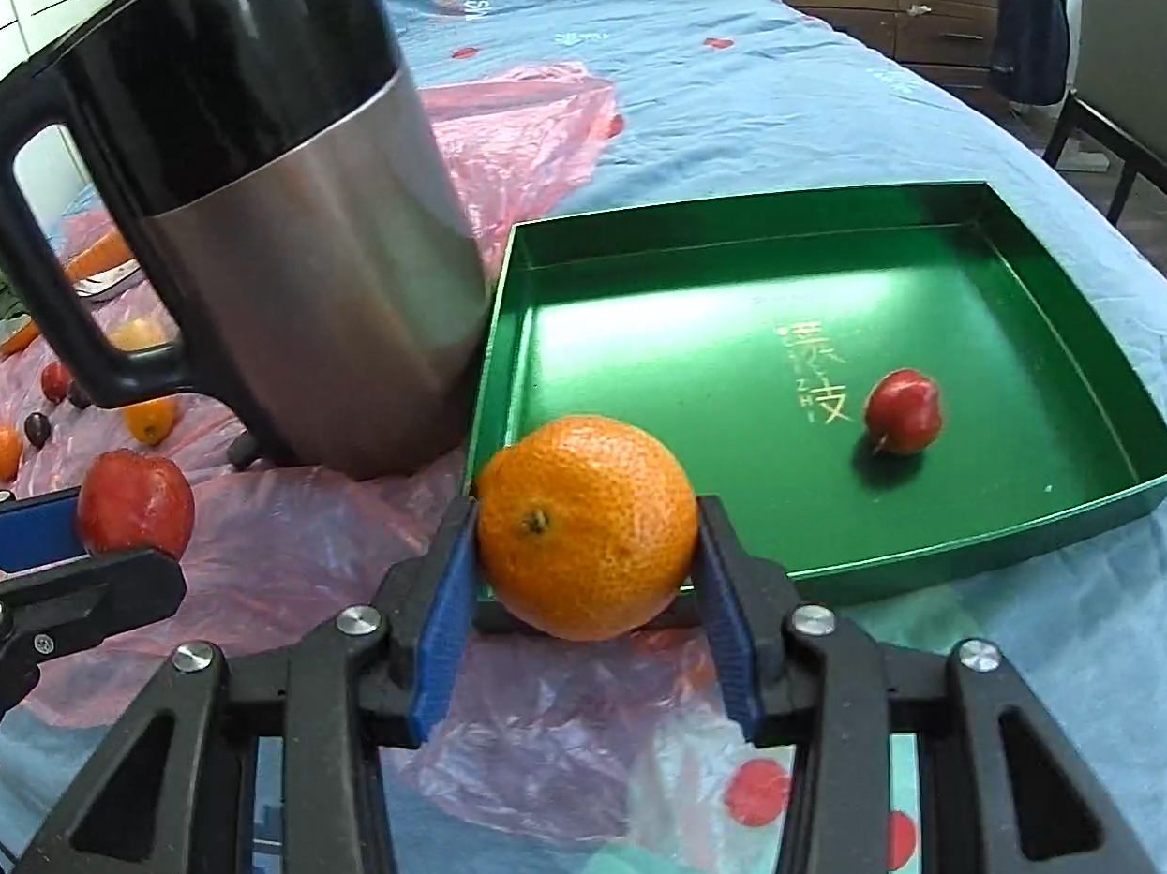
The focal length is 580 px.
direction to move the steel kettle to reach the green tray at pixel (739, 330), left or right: right
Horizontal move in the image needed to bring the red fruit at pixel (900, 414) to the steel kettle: left.
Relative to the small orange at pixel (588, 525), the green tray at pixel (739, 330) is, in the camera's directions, 8 centimetres to the right, 4 centimetres up and 18 centimetres forward.
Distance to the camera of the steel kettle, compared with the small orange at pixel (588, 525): farther.
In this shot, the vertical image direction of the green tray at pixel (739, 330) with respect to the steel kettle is down.
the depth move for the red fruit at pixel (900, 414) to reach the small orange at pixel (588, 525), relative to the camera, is closer
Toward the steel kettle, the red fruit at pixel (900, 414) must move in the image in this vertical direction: up.
